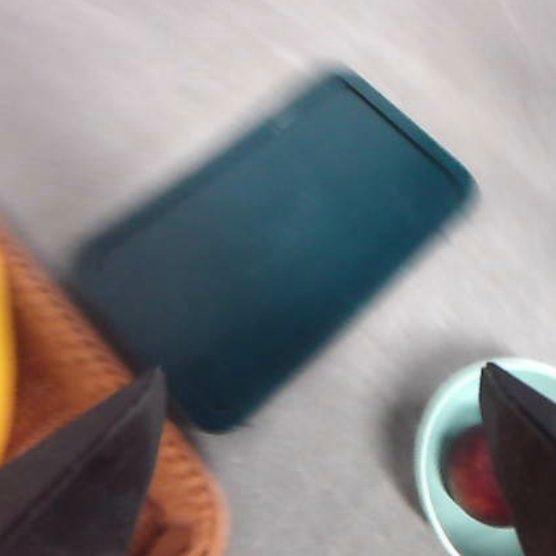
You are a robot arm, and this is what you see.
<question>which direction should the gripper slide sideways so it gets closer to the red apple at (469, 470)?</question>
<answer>Right</answer>
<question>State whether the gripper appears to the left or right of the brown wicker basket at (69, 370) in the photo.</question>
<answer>Right</answer>
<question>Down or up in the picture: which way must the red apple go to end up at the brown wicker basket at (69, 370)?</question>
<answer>Up</answer>
